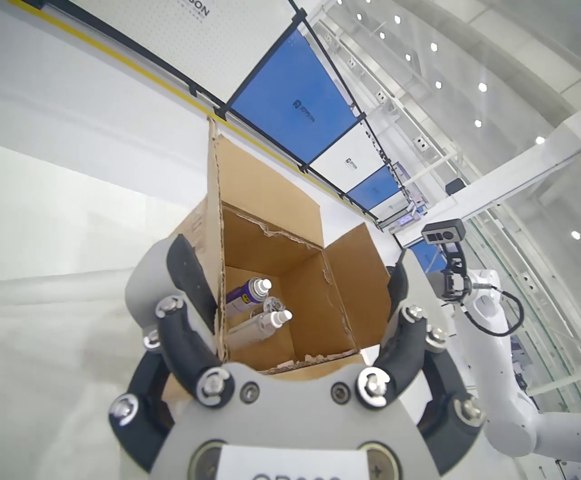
### Looking at this photo, is the point at <457, 51> farther from the camera than the point at <404, 133>? True or false?
False.

### how far behind the point at <252, 17>, depth-wise, is the point at <512, 105> in cm?
~192 centimetres.

### What is the depth value of the point at <200, 92> in cm?
~202 centimetres.

### Next, the distance between the point at <484, 278> and the point at <404, 133>. (Unit: cm)
~608 centimetres.

### Is the separation between the point at <144, 452> and the camera under 2 centimetres? True or false?
False.

